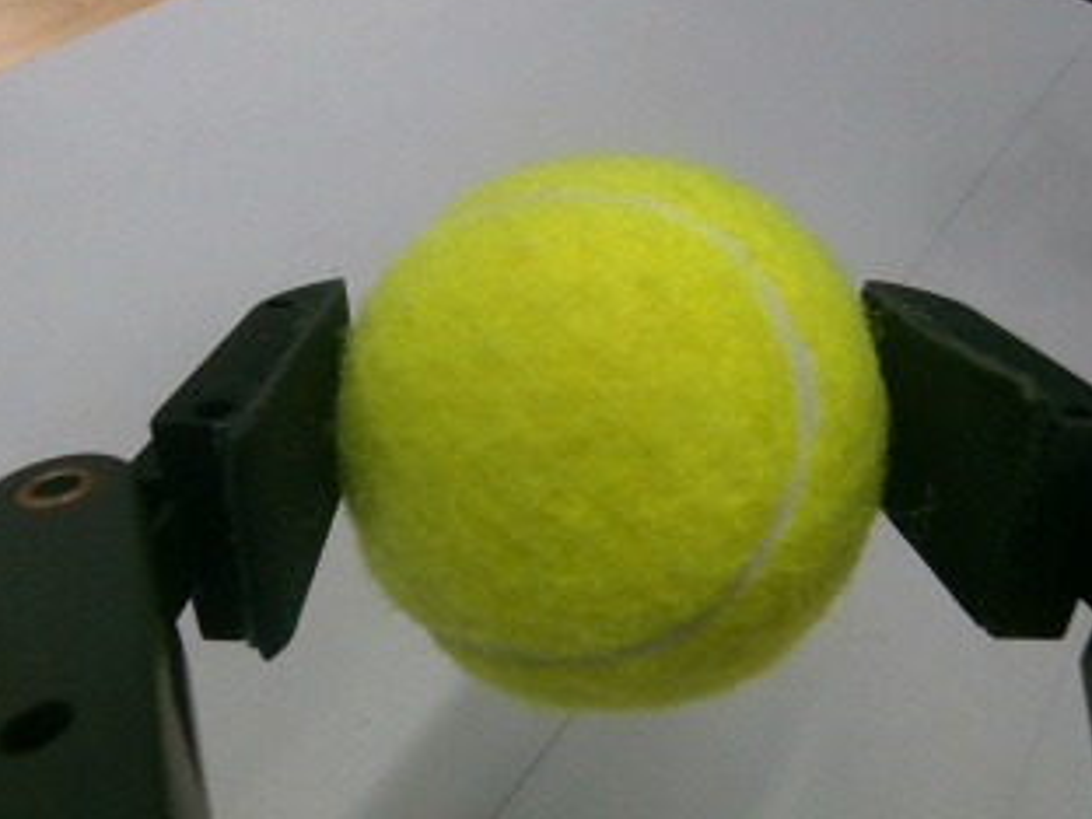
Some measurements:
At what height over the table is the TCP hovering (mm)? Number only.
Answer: 103
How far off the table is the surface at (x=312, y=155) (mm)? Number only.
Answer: 0
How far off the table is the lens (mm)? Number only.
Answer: 190
